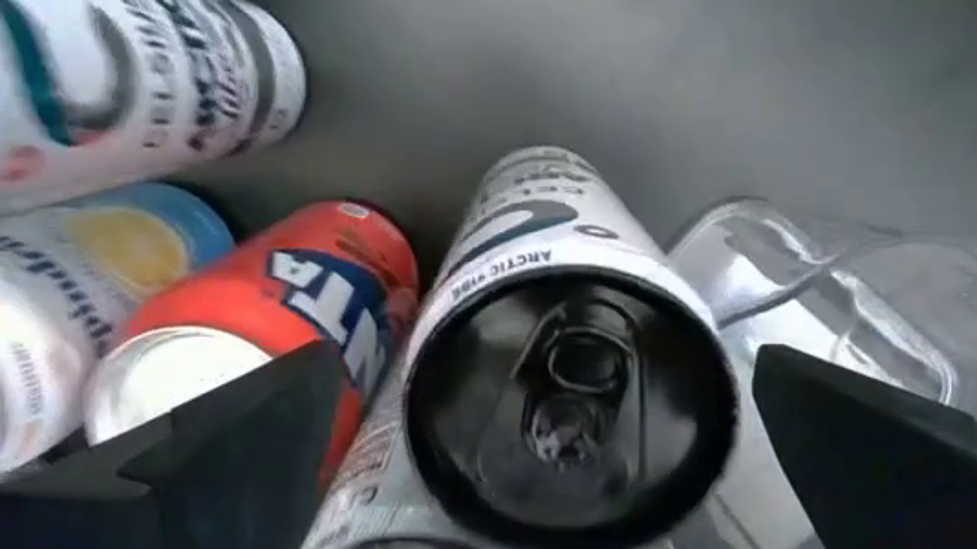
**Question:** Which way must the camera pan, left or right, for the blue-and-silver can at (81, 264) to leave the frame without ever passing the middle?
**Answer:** Right

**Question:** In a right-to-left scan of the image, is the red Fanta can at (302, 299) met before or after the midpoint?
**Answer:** After

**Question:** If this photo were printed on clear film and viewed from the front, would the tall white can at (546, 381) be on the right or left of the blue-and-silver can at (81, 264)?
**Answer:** Right

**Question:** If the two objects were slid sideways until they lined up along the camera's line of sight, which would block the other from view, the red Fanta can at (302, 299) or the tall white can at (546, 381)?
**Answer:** The tall white can

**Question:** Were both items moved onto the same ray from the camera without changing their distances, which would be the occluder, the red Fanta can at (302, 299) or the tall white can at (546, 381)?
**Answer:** The tall white can

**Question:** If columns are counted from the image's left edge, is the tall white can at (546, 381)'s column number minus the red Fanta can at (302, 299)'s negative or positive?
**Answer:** Positive

